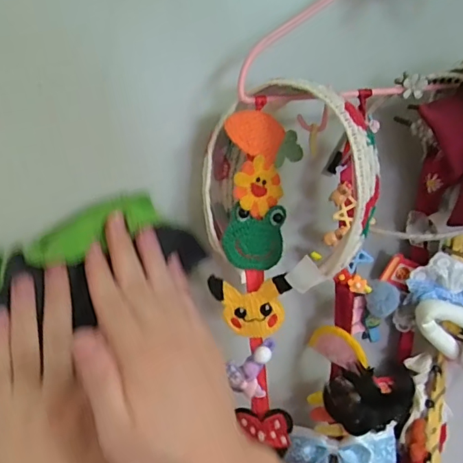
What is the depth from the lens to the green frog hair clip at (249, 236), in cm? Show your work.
Edges: (238, 203), (238, 268)
Physical size across the view ≈ 4.8 cm
Size in the image = 268 - 203 = 65 px
Focal length ≈ 490 px
Depth = focal length × physical size / size in the image = 490 × 4.8 / 65 = 36.2 cm
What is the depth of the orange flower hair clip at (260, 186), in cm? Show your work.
Edges: (274, 165), (240, 207)
Physical size across the view ≈ 3.9 cm
Size in the image = √((274 - 240)² + (207 - 165)²) = 54 px
Depth = focal length × physical size / size in the image = 490 × 3.9 / 54 = 35.4 cm
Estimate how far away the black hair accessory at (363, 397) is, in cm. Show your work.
Edges: (322, 397), (414, 397)
Physical size across the view ≈ 7.7 cm
Size in the image = 414 - 322 = 92 px
Depth = focal length × physical size / size in the image = 490 × 7.7 / 92 = 41.0 cm
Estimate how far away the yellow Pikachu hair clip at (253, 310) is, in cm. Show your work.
Edges: (208, 288), (289, 288)
Physical size across the view ≈ 6.1 cm
Size in the image = 289 - 208 = 81 px
Depth = focal length × physical size / size in the image = 490 × 6.1 / 81 = 36.9 cm
